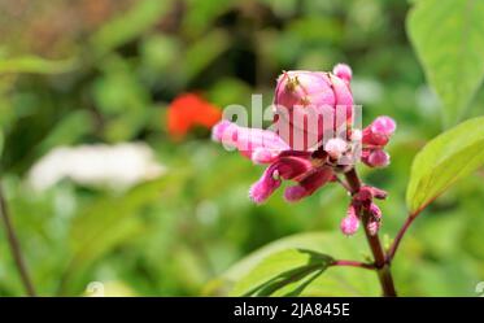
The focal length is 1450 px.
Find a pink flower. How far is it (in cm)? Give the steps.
Position in the image: (313, 143)
Edges: (221, 121), (386, 193)
Span in pixels = √((386 − 221)² + (193 − 121)²) = 180 px
Real span ≈ 5.3 cm
Distance = focal length × real span / span in pixels = 1450 × 5.3 / 180 = 42.7 cm
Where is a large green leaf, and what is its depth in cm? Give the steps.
Position in the image: (302, 269)
Edges: (208, 286), (373, 271)
Span in pixels = √((373 − 208)² + (286 − 271)²) = 166 px
Real span ≈ 5.7 cm
Distance = focal length × real span / span in pixels = 1450 × 5.7 / 166 = 49.8 cm
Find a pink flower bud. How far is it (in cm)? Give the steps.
Position in the image: (312, 108)
Edges: (277, 129), (348, 84)
Span in pixels = √((348 − 277)² + (129 − 84)²) = 84 px
Real span ≈ 2.4 cm
Distance = focal length × real span / span in pixels = 1450 × 2.4 / 84 = 41.4 cm
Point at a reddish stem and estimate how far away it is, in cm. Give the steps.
Position in the image: (374, 241)
Edges: (350, 170), (392, 296)
Span in pixels = √((392 − 350)² + (296 − 170)²) = 133 px
Real span ≈ 4.1 cm
Distance = focal length × real span / span in pixels = 1450 × 4.1 / 133 = 44.7 cm
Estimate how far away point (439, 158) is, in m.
0.46
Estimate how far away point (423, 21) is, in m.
0.56
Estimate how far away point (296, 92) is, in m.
0.41
